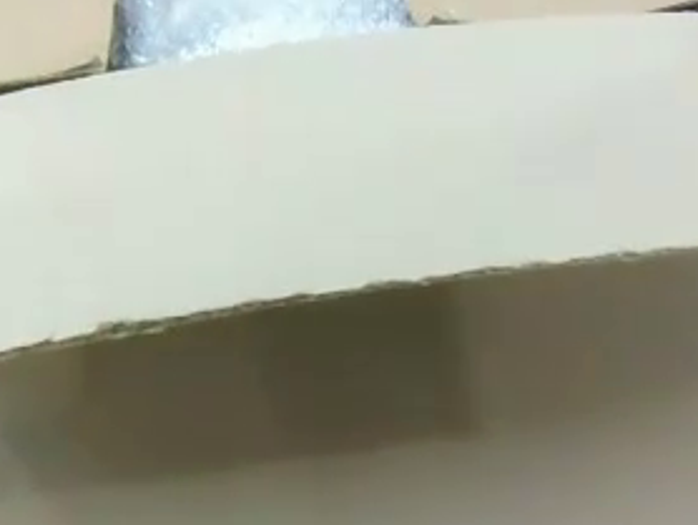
Q: I'd like the distance from the camera to pixel (651, 470).
(A) 28.9 centimeters
(B) 20.5 centimeters
(C) 14.6 centimeters
A: A
Q: From pixel (141, 463), how far is pixel (177, 362)?
(A) 46.9 centimeters
(B) 4.4 centimeters
(C) 21.4 centimeters
(D) 9.7 centimeters
A: B
Q: Work out how far pixel (360, 403) is from the camera's viewpoint.
(A) 32.1 centimeters
(B) 49.9 centimeters
(C) 120.4 centimeters
(D) 77.5 centimeters
A: A
